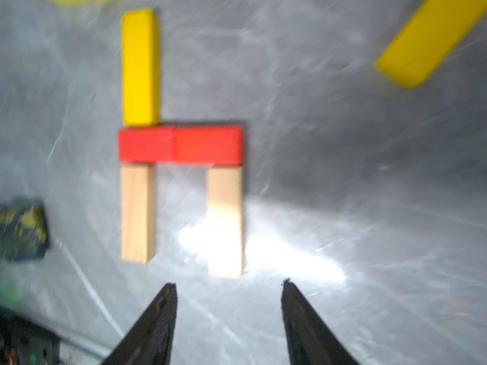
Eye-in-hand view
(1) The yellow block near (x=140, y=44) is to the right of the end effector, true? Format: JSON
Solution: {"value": false}
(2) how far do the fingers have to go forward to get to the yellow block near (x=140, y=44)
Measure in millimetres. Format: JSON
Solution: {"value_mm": 148}
